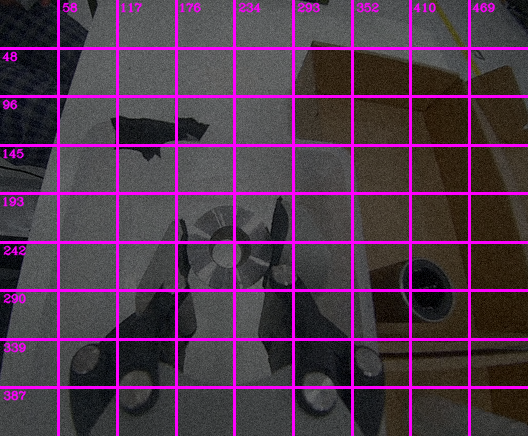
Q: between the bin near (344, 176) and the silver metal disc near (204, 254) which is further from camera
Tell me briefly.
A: The bin, by depth.
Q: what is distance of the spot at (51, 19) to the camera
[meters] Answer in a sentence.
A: It's roughly 0.353 m from the lens.
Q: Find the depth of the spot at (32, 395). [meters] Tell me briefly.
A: Around 0.104 m.
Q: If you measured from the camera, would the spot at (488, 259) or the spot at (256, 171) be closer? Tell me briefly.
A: The spot at (256, 171), it seems.
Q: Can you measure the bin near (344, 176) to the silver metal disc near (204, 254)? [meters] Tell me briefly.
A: Looks like 0.128 m.
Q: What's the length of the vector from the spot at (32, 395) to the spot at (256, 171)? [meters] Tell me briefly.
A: Around 0.205 m, point to point.
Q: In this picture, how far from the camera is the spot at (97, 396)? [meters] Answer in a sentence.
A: I'd estimate 0.056 m.
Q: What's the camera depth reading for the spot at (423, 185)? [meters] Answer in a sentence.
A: I'd estimate 0.329 m.
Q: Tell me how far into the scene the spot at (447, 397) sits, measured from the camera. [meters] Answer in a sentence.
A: The spot at (447, 397) sits about 0.245 m away.
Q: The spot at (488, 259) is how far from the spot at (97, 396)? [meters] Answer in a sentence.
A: The distance is about 0.364 m.
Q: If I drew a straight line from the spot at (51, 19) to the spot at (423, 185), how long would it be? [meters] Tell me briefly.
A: Just about 0.635 m.
